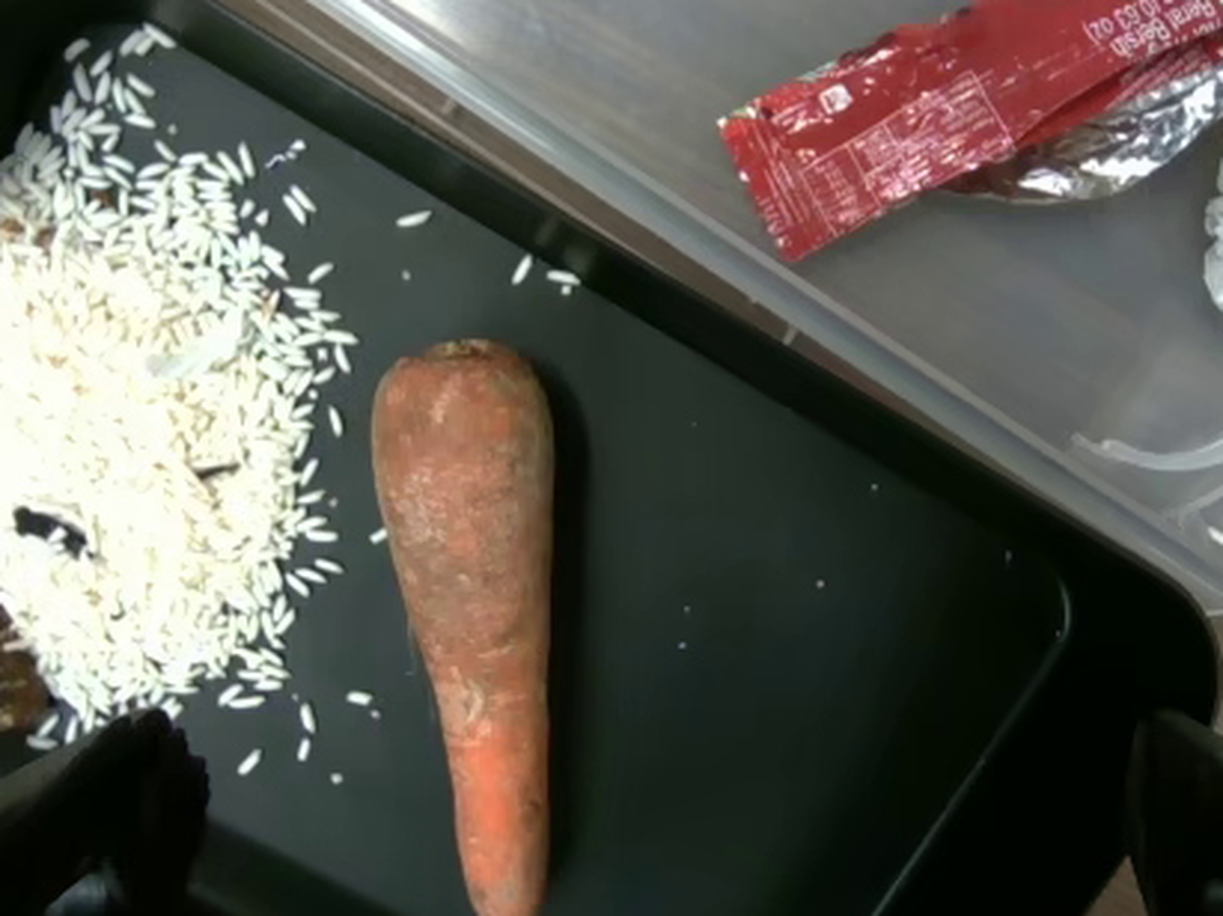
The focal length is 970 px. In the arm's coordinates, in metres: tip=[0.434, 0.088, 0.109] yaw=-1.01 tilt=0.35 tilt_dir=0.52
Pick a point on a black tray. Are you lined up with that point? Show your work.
Black tray: pixel (828, 762)
Where the gripper would land: (651, 521)
Error right in the image ≈ 0.041 m
Error up in the image ≈ -0.057 m
Image right, in the arm's axes = (cos(yaw), sin(yaw)) = (cos(-1.01), sin(-1.01)) = (0.532, -0.847)
Image up, in the arm's axes = (-sin(yaw), cos(yaw)) = (0.847, 0.532)
Move = error right * image right + error up * image up = 0.041 * (0.532, -0.847) + (-0.057) * (0.847, 0.532) = (-0.026, -0.065) m
New position = tip + move = (0.434, 0.088) + (-0.026, -0.065) = (0.408, 0.023) m
Distance to move = sqrt((-0.026)^2 + (-0.065)^2) = 0.070 m
Lined up (within 0.02 m)? 0.070 >= 0.02, so no
